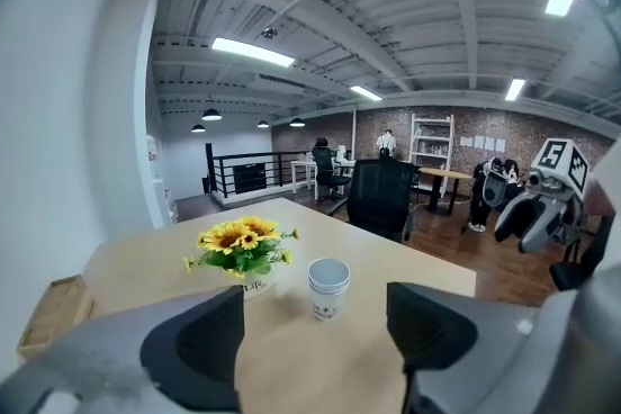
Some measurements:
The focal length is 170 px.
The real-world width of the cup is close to 6.1cm.
